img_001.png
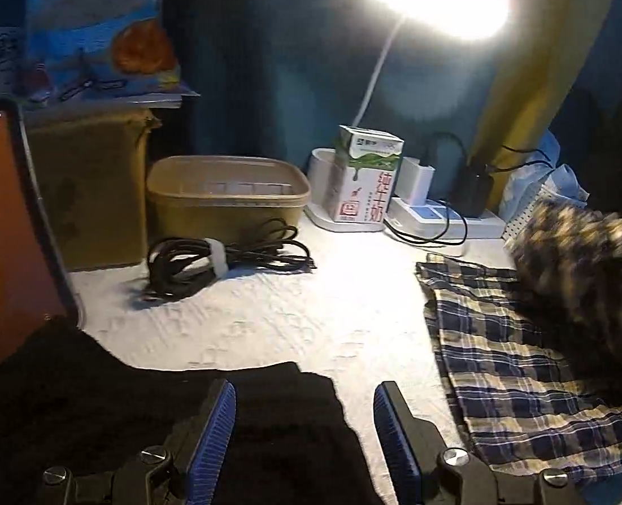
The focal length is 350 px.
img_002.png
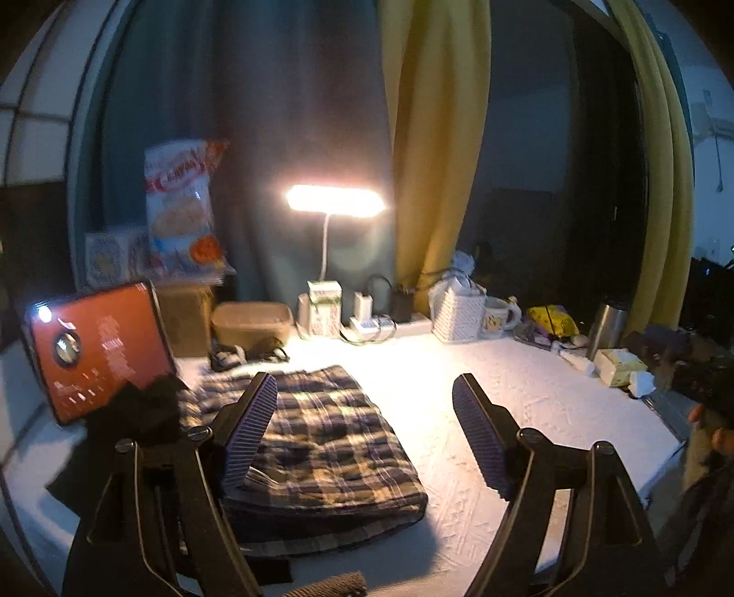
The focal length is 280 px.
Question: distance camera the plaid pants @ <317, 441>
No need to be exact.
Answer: ~27 centimetres

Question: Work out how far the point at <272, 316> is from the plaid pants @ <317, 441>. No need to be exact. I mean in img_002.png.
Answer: ~32 centimetres

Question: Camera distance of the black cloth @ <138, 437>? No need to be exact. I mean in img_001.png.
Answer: ~13 centimetres

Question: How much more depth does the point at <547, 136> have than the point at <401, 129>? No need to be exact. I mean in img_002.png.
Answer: ~23 centimetres

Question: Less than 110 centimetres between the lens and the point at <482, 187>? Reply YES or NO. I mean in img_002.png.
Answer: YES

